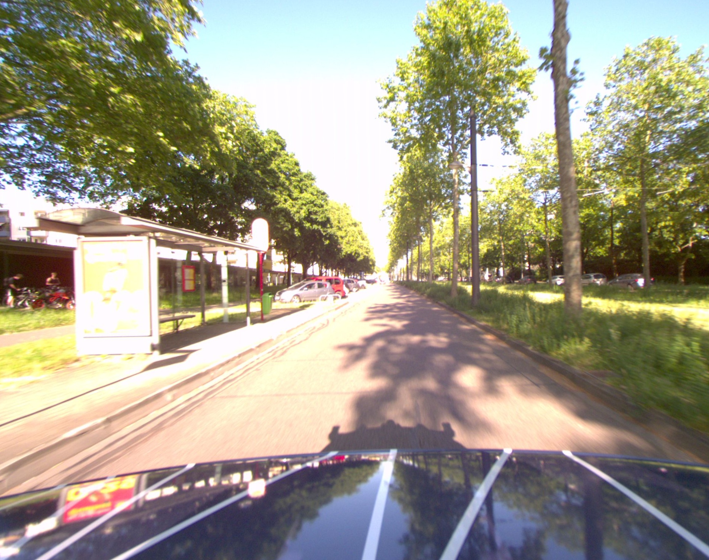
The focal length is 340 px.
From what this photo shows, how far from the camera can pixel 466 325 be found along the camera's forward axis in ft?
35.8

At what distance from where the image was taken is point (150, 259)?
6.82 m

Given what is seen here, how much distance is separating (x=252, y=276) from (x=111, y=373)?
6292 cm

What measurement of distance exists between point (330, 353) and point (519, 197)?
30739 millimetres

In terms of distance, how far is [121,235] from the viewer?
22.3 ft

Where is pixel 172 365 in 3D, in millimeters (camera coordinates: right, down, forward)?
(-3337, 1593, 6809)

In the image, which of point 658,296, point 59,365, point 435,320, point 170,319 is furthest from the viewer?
point 658,296

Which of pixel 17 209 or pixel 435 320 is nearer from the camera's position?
pixel 435 320

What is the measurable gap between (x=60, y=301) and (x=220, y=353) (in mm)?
14700

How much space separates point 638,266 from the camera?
133 ft

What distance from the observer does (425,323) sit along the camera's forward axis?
1188cm

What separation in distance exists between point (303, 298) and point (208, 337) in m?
12.3

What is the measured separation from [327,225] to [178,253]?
24.2 meters

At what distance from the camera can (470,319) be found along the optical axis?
11414 mm

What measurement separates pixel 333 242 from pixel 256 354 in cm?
3568

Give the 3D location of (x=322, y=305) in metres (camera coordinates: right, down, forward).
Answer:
(-1.61, 1.41, 18.95)

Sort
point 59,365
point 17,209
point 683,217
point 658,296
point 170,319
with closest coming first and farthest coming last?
point 59,365 < point 170,319 < point 658,296 < point 683,217 < point 17,209

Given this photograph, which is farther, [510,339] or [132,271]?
[510,339]

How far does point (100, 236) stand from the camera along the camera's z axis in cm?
686

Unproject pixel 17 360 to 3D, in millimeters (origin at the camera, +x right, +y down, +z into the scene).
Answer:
(-6093, 1478, 7005)

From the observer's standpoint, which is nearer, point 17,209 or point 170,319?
point 170,319

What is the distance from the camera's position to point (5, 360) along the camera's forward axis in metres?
7.19

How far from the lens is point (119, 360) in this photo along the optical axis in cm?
684
